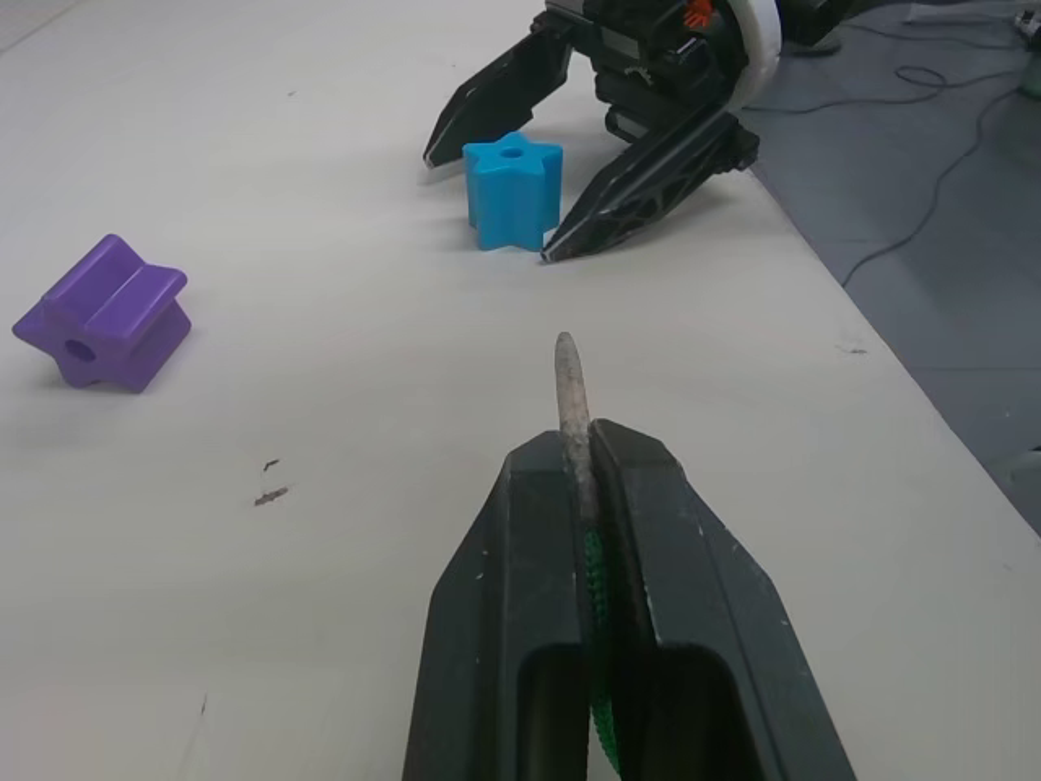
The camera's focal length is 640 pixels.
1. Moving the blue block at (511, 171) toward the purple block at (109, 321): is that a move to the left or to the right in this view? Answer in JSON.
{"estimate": "left"}
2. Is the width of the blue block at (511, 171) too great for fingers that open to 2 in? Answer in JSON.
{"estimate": false}
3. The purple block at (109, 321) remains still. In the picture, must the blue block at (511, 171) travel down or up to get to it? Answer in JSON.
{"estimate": "down"}
